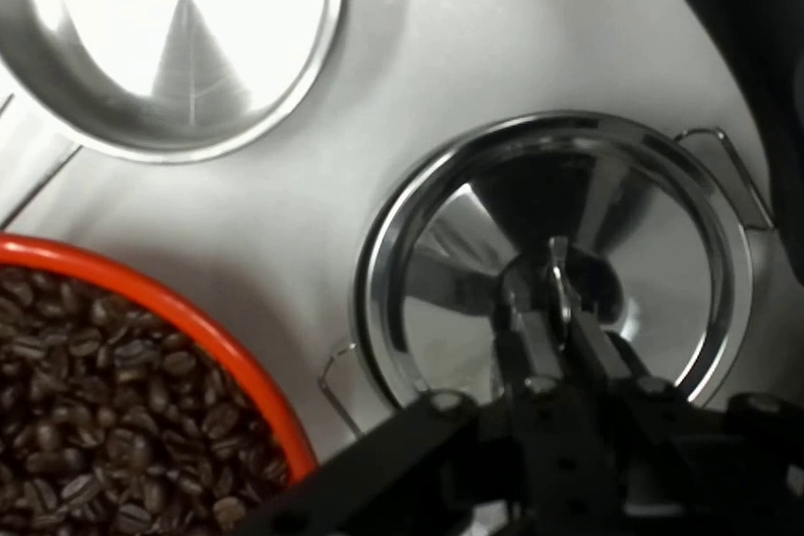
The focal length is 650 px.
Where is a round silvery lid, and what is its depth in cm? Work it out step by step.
Location: (580, 178)
Edges: (361, 260), (749, 254)
Size in pixels = √((749 - 361)² + (260 - 254)²) = 388 px
Real size ≈ 10.7 cm
Distance = focal length × real size / size in pixels = 650 × 10.7 / 388 = 17.9 cm
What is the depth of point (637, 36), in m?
0.190
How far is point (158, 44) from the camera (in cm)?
19.2
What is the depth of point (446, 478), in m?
0.116
